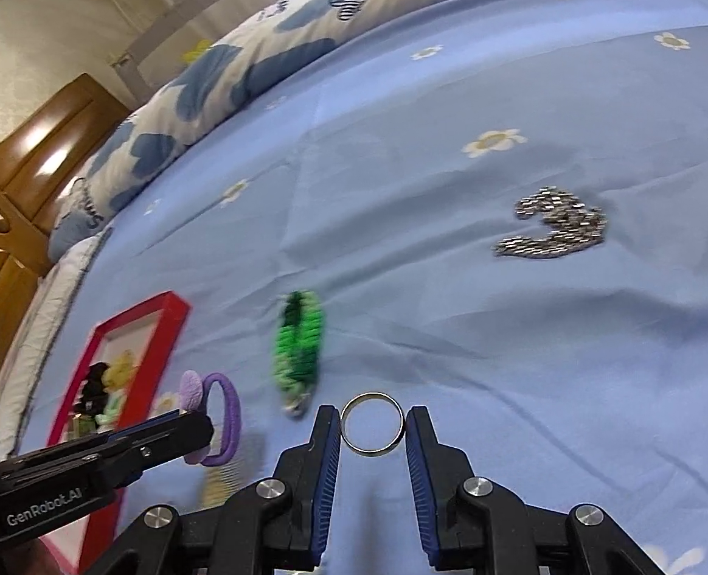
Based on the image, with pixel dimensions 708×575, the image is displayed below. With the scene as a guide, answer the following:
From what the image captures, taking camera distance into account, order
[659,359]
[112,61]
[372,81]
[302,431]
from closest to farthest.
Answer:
[659,359], [302,431], [372,81], [112,61]

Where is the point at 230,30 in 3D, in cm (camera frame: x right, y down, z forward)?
(-52.7, -109.3, 124.8)

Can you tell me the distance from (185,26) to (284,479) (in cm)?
178.7

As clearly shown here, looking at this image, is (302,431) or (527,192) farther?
(527,192)

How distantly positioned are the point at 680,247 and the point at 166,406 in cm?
36.6

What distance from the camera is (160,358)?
0.302m

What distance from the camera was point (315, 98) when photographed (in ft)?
1.779

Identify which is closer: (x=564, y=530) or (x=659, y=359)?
(x=564, y=530)

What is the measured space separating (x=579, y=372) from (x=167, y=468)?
263 millimetres

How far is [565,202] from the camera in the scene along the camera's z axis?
0.195 metres

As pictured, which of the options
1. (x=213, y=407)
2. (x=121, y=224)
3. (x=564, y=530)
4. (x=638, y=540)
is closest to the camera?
(x=564, y=530)

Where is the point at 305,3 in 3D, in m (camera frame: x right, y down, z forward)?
(-0.118, -0.662, 0.679)

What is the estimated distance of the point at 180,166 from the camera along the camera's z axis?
76.2cm

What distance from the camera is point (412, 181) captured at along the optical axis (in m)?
0.277

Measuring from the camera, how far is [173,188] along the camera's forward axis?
2.211ft

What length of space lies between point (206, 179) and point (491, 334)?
54.6 centimetres

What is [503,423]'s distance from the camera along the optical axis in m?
0.139

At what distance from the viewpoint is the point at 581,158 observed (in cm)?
20.8

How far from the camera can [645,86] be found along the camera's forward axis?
21.7cm

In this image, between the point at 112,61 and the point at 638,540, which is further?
the point at 112,61

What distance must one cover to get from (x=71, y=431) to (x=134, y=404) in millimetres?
163

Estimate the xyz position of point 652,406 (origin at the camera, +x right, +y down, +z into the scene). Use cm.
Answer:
(11.7, 4.4, 10.6)

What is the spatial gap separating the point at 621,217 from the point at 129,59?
195.0 centimetres
